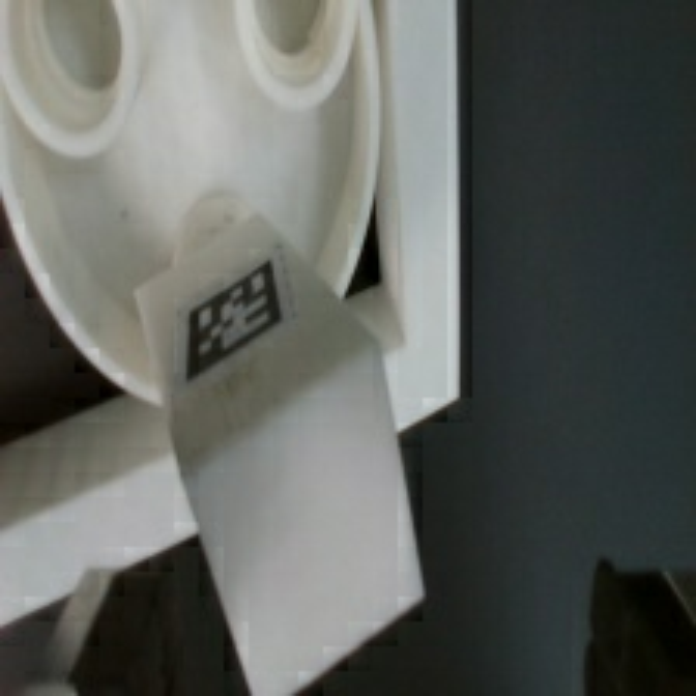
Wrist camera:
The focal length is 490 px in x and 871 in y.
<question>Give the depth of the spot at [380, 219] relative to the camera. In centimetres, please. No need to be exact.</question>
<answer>18cm, roughly.</answer>
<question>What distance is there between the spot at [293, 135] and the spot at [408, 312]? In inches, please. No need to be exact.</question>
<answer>~2in</answer>
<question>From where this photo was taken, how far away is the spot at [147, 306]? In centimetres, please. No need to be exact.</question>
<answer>Estimated at 12cm.</answer>
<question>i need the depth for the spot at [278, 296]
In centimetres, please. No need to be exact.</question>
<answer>I'd say 10cm.</answer>
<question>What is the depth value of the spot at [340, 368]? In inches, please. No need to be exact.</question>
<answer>I'd say 3in.</answer>
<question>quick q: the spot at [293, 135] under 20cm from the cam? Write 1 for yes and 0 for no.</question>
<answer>1</answer>
